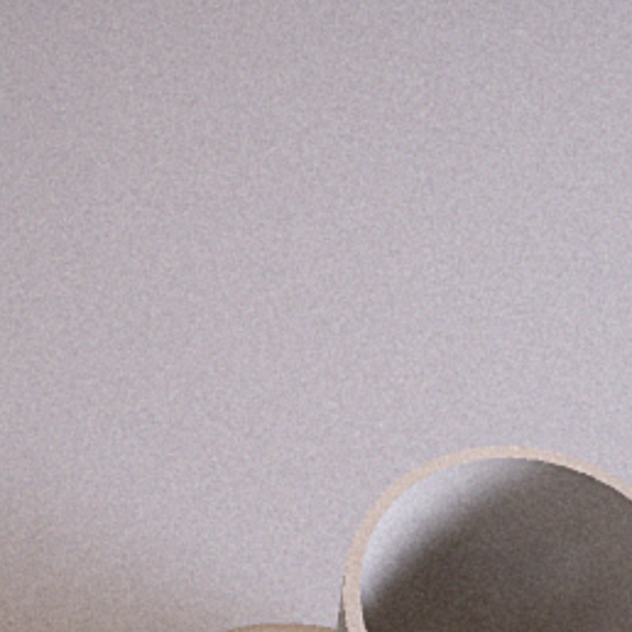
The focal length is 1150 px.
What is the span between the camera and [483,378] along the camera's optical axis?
1.301 feet

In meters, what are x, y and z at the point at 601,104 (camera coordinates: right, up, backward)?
(0.131, 0.098, -0.521)

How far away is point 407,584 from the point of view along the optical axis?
0.25 metres

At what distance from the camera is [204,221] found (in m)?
0.45

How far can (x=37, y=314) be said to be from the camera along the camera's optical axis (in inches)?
16.00

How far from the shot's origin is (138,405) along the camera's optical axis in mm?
380

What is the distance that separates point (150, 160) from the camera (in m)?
0.47

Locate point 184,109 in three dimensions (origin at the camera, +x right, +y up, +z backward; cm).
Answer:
(-5.6, 8.9, -49.7)

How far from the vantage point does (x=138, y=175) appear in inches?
18.26

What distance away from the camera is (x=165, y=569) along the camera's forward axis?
1.106 ft

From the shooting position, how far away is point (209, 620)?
0.33 metres
